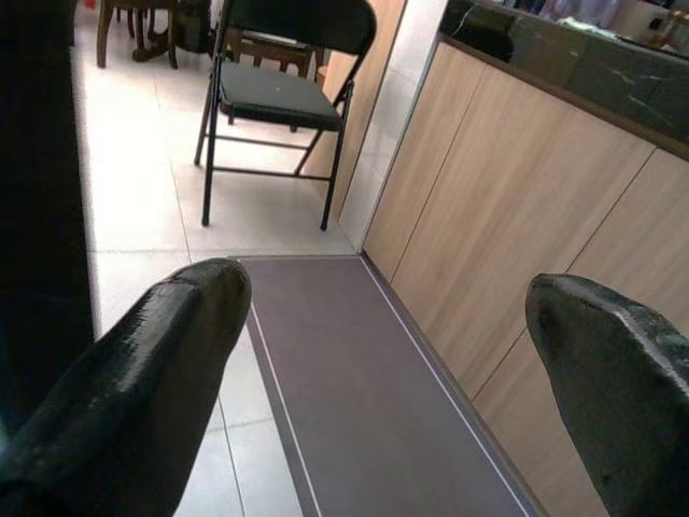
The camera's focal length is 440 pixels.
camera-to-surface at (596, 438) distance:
3.0 inches
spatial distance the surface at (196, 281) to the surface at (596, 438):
3.1 inches
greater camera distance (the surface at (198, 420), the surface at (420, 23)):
the surface at (420, 23)
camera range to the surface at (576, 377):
3.2 inches
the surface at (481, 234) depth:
41.8 inches
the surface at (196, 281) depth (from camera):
3.1 inches
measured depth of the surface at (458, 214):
44.7 inches
